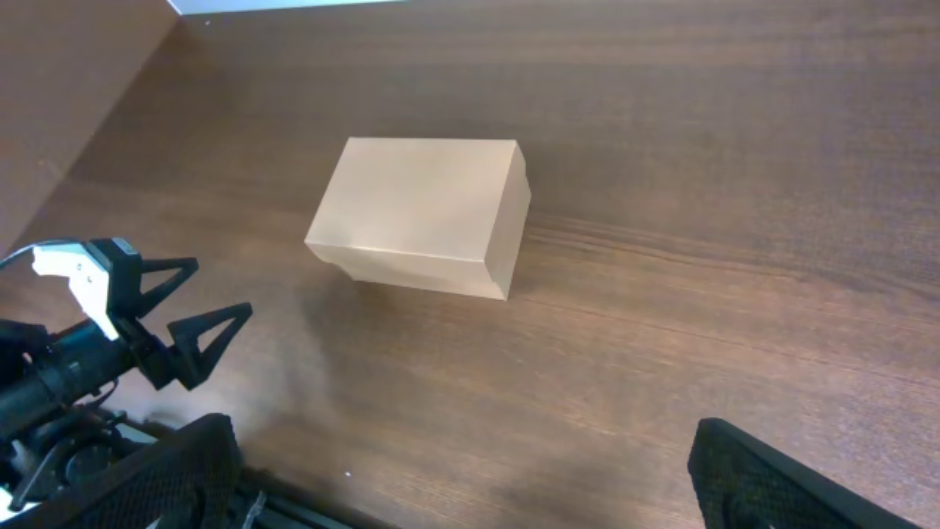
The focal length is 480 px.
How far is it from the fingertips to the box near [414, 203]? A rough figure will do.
~38 centimeters

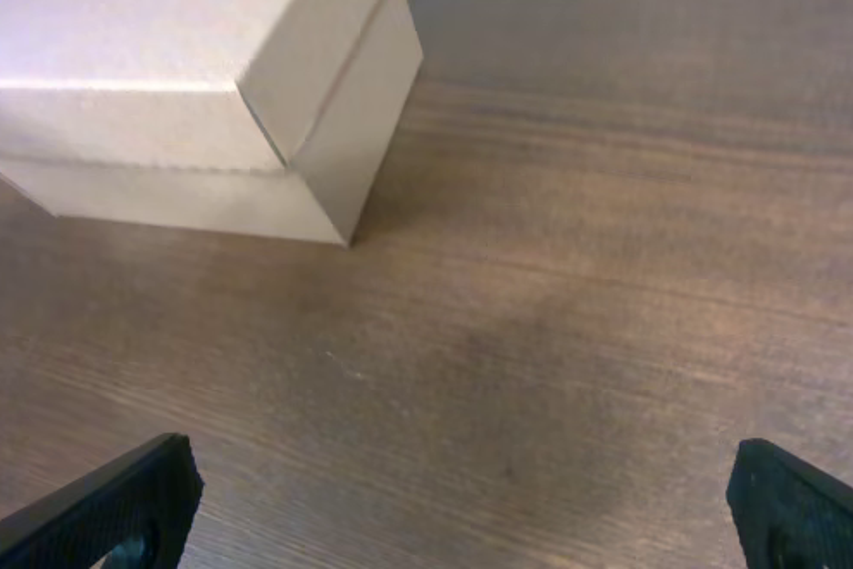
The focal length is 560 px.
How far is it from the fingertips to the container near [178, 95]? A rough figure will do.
~16 centimeters

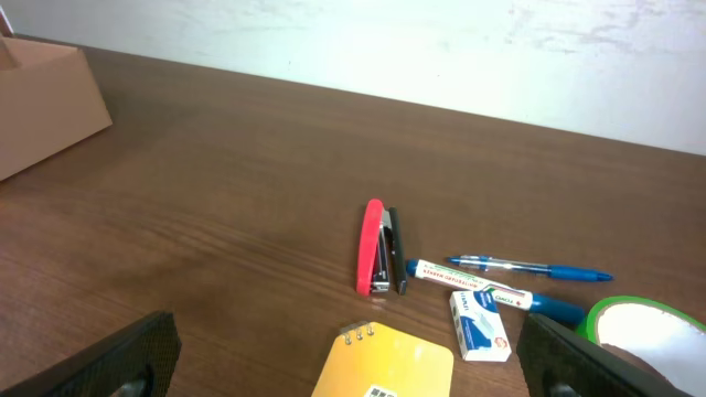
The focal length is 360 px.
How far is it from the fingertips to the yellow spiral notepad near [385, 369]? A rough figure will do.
~16 centimeters

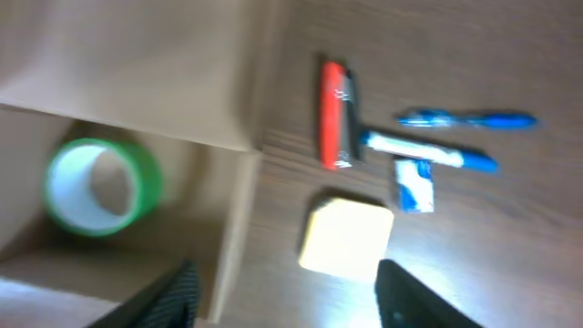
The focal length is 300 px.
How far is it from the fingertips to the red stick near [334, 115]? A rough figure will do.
~21 centimeters

